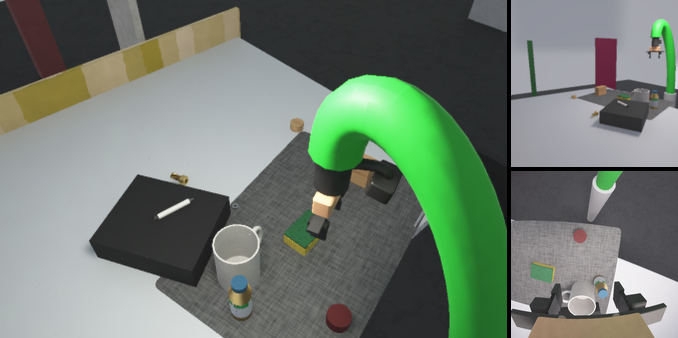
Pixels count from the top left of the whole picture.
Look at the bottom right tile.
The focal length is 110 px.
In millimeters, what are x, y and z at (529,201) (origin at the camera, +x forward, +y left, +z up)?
(1149, 858, 716)

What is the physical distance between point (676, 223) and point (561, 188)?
1.818 m

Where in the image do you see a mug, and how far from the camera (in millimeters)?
(580, 302), 418 millimeters

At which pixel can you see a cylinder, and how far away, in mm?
(579, 236), 372 mm

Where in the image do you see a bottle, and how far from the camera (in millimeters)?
[600, 286], 345 millimeters

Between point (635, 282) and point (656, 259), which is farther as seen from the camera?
point (656, 259)

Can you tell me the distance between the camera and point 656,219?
1350 millimetres

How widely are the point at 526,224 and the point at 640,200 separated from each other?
4.720ft

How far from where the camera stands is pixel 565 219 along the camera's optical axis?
1250 millimetres

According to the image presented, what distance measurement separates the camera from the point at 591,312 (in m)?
0.339

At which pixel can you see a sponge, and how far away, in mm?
[542, 272], 375 mm

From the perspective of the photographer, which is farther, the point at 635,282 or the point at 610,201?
the point at 610,201

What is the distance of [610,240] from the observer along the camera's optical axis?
410 millimetres

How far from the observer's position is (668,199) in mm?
1309

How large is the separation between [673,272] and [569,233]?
1900mm

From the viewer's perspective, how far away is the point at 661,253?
1.451 metres

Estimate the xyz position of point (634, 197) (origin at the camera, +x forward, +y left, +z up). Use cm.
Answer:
(127.0, -55.4, 75.7)

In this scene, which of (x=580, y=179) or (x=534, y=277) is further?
(x=580, y=179)

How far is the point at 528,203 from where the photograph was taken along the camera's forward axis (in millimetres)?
1152

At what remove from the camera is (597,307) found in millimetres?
419

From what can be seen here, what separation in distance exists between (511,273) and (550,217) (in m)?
1.006
